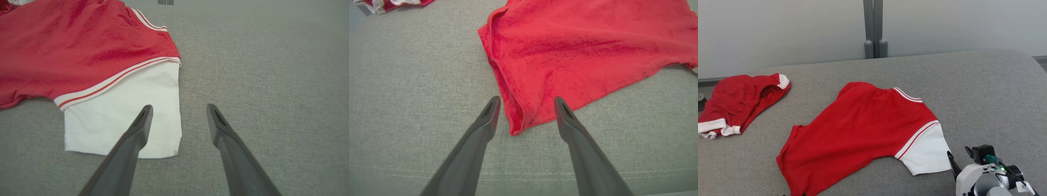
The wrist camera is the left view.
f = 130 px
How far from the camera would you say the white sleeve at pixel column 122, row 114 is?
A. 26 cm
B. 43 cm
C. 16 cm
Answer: C
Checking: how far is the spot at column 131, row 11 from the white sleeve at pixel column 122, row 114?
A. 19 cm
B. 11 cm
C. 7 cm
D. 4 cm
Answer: A
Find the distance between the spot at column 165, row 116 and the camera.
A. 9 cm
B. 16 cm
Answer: B
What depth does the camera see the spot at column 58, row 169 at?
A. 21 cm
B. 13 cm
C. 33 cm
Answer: B
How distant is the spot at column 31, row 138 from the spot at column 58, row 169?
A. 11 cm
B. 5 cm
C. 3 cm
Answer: B
